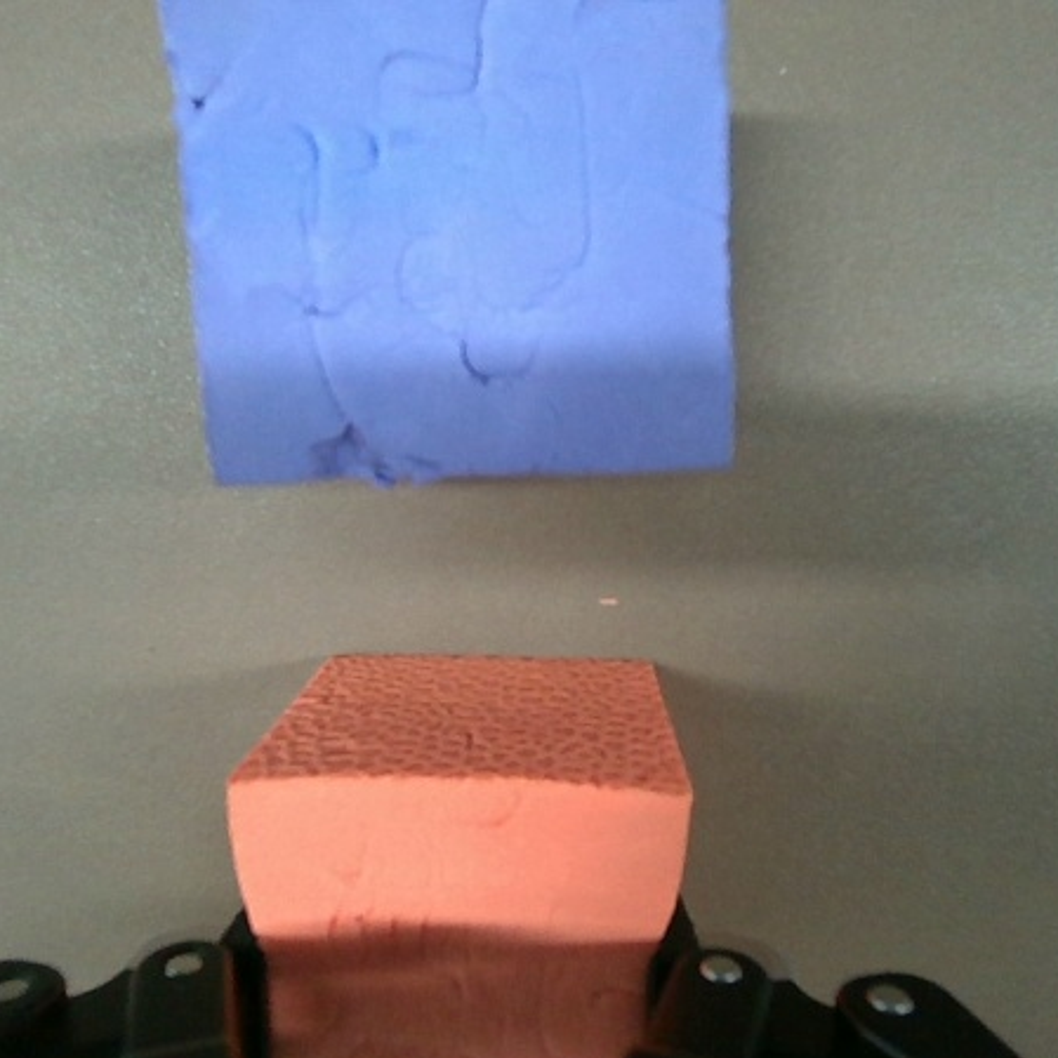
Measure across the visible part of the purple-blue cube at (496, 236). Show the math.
Physical span ≈ 5.9 cm
Edge pixels: (190, 244), (727, 231)
Span in the image = sqrt((727 - 190)^2 + (244 - 231)^2) = 537 px
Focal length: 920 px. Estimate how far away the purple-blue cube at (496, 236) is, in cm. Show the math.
Depth = focal length * physical span / span in the image = 920 * 5.9 / 537 = 10.1 cm
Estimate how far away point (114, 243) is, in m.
0.158
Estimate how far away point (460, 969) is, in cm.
12.0
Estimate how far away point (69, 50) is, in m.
0.152
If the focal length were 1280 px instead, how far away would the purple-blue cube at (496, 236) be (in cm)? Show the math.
Depth = focal length * physical span / span in the image = 1280 * 5.9 / 537 = 14.1 cm
